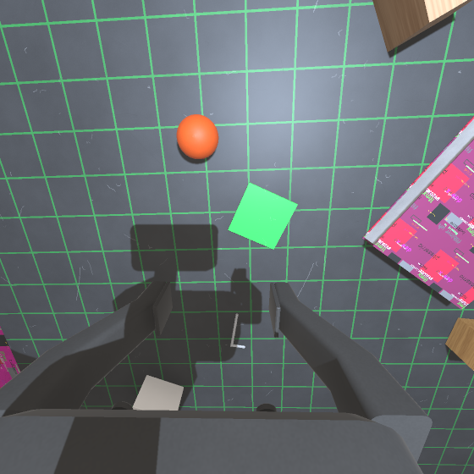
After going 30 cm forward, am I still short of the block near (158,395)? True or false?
false

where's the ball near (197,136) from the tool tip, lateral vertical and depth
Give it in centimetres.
left 2.6; up 9.2; forward 10.8

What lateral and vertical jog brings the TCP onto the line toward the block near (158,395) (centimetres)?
left 10.4; down 24.9

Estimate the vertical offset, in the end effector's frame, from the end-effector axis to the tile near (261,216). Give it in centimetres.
up 1.2

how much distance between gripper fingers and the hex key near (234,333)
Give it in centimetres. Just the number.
21.3

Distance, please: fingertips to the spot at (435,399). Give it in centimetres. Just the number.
43.5

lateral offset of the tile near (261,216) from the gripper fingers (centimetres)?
right 3.7

